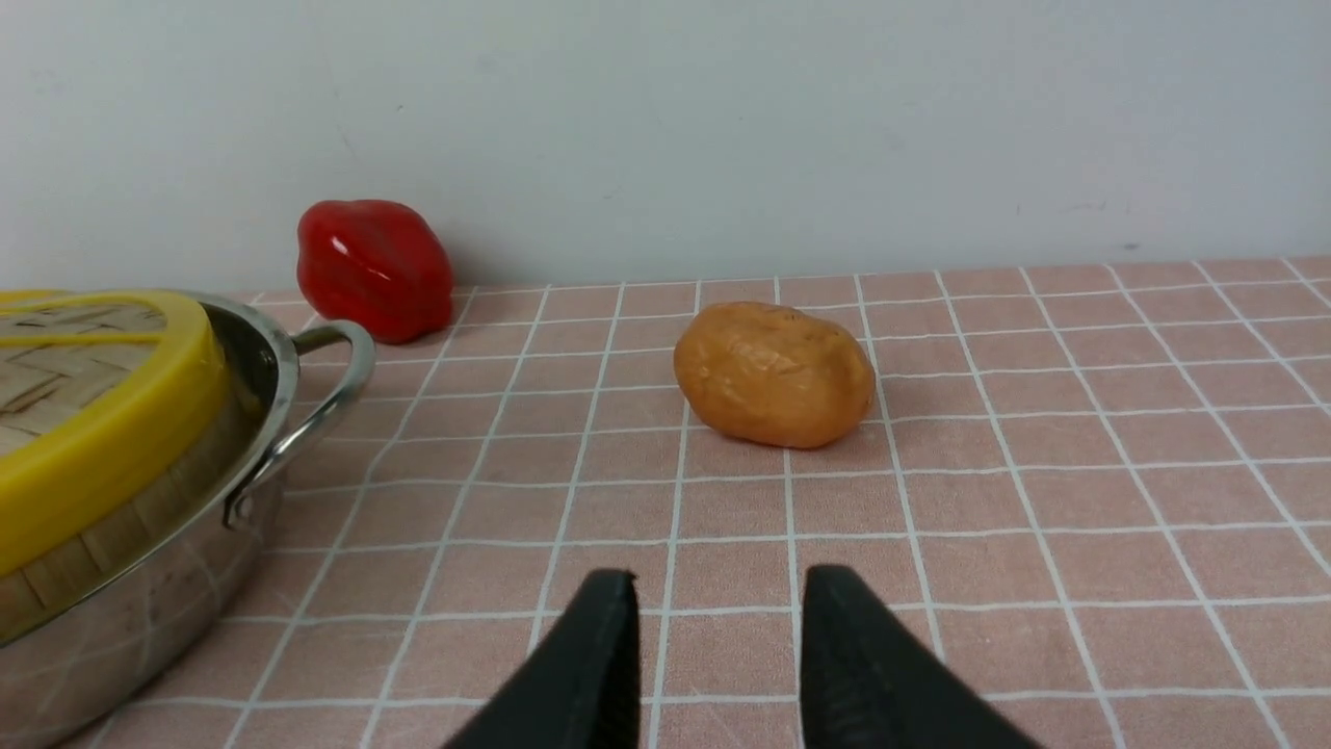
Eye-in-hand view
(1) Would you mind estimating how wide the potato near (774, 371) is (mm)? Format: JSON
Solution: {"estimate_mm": 60}
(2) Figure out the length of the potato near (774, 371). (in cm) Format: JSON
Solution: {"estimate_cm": 9.0}
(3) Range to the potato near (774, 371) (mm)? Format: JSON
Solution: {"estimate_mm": 390}
